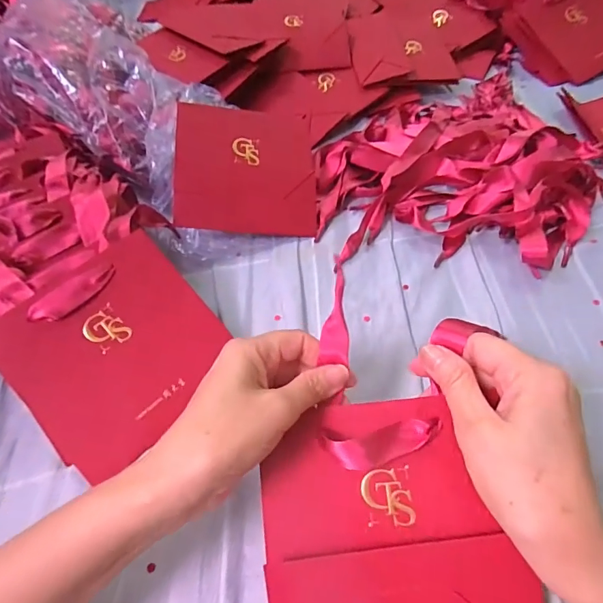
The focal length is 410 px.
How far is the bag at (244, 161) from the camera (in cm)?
42.6
